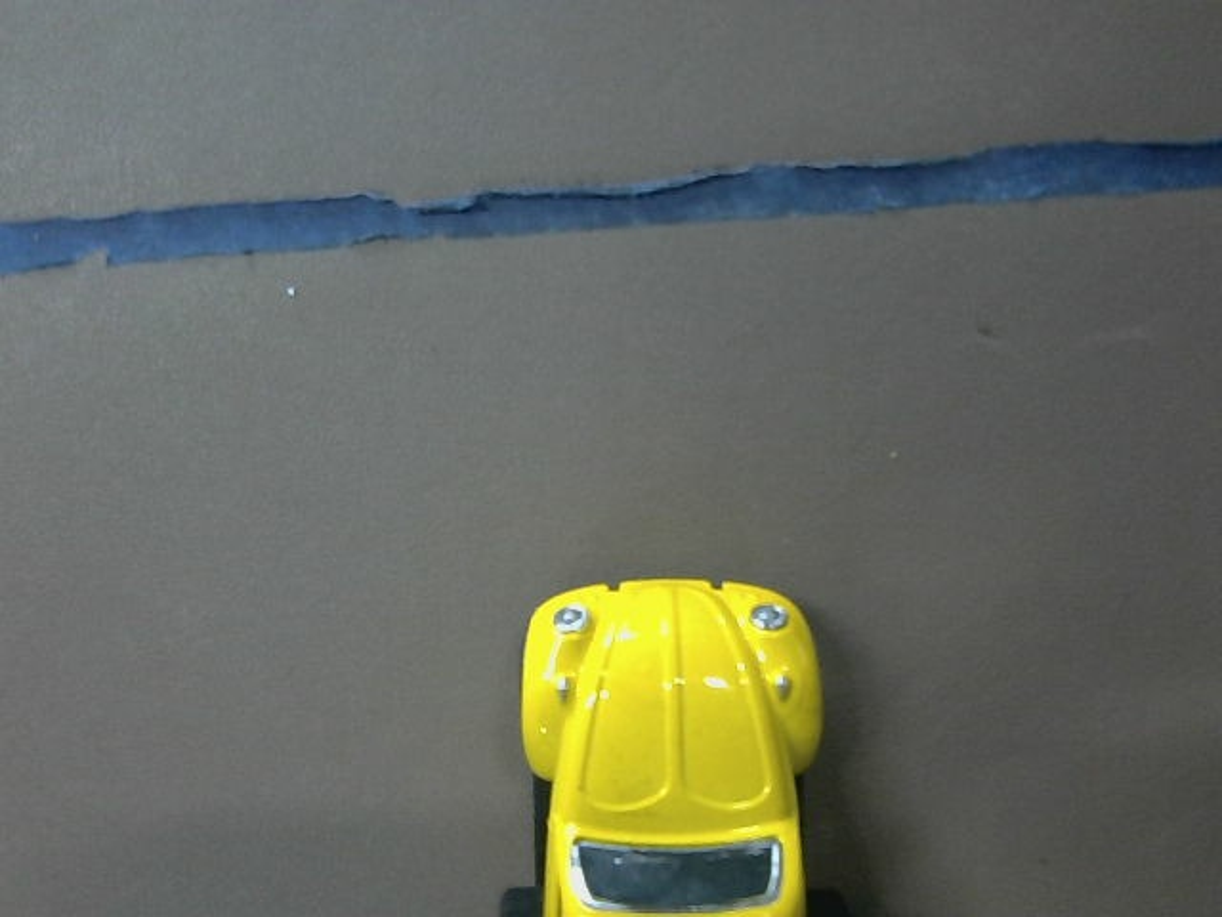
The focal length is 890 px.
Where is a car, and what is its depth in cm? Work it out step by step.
Pixel: (673, 692)
Opposite edges: (523, 741), (809, 765)
Apparent size = √((809 − 523)² + (765 − 741)²) = 287 px
True size ≈ 4.3 cm
Depth = focal length × true size ÷ apparent size = 890 × 4.3 ÷ 287 = 13.3 cm
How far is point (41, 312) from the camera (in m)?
0.163
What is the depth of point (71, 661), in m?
0.163
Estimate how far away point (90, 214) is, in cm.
16.2
